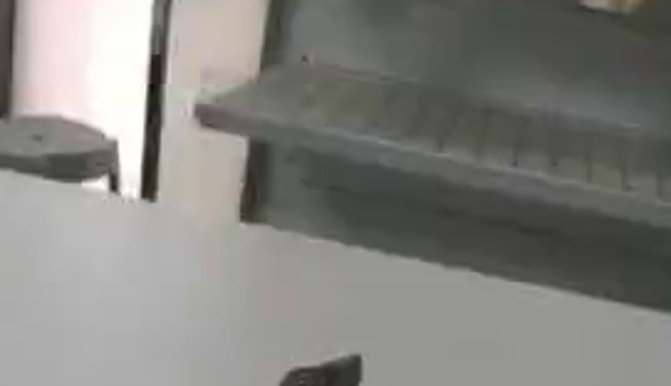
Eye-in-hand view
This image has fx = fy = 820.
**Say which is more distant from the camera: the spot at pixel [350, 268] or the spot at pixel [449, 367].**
spot at pixel [350, 268]

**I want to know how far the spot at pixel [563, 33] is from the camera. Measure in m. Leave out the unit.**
1.44

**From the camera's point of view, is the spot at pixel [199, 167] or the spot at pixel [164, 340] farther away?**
spot at pixel [199, 167]

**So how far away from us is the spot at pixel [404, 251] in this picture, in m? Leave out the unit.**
1.59

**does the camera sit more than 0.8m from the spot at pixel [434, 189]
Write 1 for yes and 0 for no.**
1

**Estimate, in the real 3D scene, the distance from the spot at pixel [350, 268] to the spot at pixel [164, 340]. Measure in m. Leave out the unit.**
0.17

